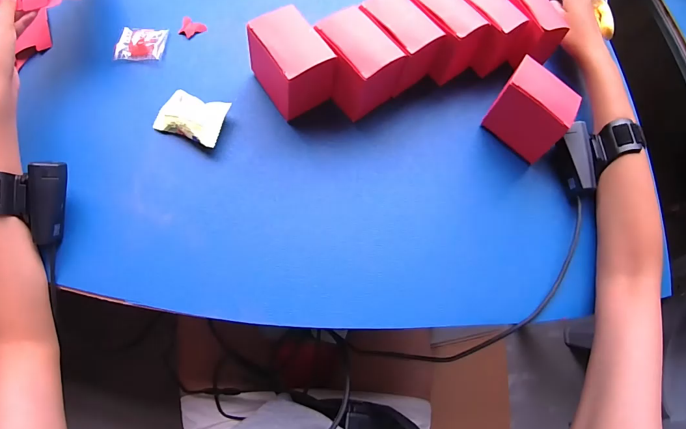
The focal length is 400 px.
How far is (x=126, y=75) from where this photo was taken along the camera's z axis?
34.6 centimetres

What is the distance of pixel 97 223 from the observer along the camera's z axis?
306 millimetres

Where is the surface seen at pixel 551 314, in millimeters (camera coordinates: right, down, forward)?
(189, 99, 325)

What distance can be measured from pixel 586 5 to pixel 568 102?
15.6 centimetres

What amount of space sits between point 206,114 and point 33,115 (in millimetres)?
202

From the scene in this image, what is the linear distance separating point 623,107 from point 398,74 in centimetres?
24.4

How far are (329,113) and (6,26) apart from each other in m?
0.31

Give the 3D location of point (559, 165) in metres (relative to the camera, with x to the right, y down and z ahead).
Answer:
(0.219, -0.038, 0.362)

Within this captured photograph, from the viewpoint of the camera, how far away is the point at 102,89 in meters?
0.34

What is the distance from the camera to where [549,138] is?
31.7 centimetres

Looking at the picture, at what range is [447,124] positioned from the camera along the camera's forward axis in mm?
365

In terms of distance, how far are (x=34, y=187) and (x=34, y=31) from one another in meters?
0.24

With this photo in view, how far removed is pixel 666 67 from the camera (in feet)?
3.58

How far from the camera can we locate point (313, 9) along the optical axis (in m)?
0.39

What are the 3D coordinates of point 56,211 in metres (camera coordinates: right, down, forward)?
(-0.237, 0.009, 0.276)

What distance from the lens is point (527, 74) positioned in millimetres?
306

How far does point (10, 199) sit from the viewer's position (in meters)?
0.25
